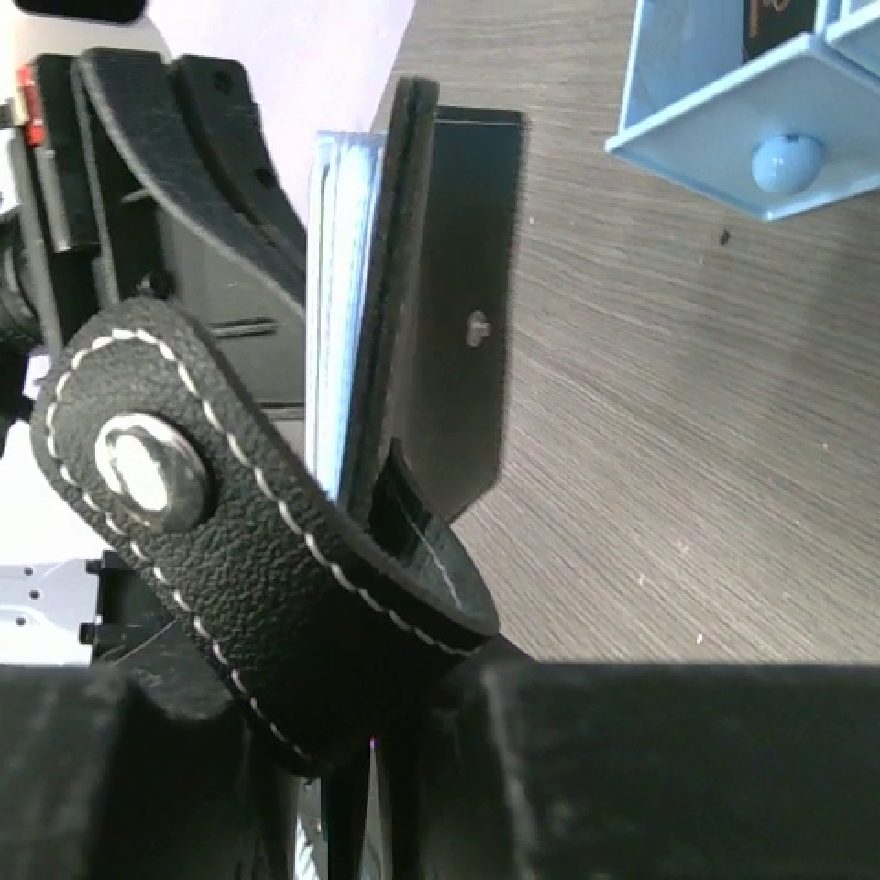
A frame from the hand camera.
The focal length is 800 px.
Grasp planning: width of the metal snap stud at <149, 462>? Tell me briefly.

To grasp the metal snap stud at <149, 462>, the gripper must open about 1.0 centimetres.

